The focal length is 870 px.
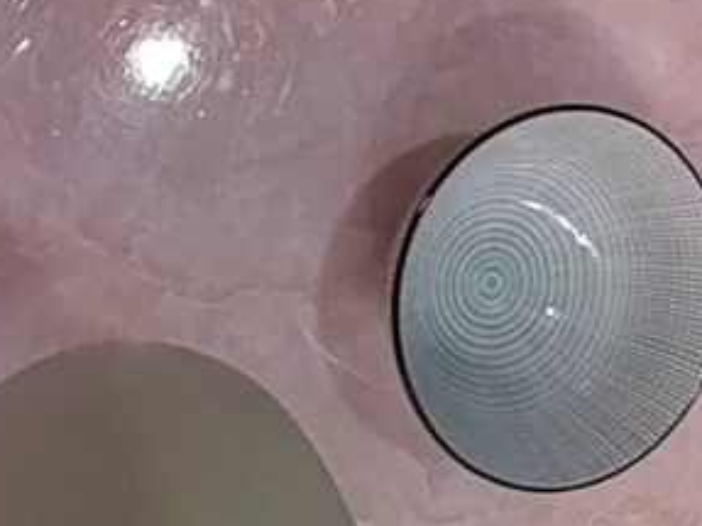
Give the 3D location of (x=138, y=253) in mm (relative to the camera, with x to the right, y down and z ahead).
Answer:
(-64, -4, 256)

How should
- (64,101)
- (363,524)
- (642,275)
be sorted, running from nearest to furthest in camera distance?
(64,101), (642,275), (363,524)

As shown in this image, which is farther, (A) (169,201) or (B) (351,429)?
(B) (351,429)

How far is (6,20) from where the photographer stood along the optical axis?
0.775 feet

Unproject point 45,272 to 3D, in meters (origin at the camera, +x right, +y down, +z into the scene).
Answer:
(-0.091, 0.001, 0.248)

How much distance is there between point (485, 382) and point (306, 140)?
95 millimetres

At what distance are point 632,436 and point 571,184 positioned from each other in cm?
8.0

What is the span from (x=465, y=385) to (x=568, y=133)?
86 millimetres

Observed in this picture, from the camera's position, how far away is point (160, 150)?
255mm

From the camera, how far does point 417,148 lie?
11.03 inches

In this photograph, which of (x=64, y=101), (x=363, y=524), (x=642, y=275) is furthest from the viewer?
(x=363, y=524)

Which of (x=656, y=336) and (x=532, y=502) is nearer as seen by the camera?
(x=656, y=336)

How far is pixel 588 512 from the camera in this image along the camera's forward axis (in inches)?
12.55

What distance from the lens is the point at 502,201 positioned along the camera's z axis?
0.829 ft

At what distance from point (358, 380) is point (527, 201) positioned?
81 millimetres

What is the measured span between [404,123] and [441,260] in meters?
0.05

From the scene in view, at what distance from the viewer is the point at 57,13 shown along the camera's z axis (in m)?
0.24

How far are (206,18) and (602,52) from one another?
14.0 centimetres

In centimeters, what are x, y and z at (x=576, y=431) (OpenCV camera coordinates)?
(7.1, 5.3, 26.3)

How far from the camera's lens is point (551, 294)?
274mm

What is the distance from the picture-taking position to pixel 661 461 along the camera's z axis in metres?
0.33

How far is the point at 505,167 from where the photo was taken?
0.24m

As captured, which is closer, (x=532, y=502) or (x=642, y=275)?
(x=642, y=275)
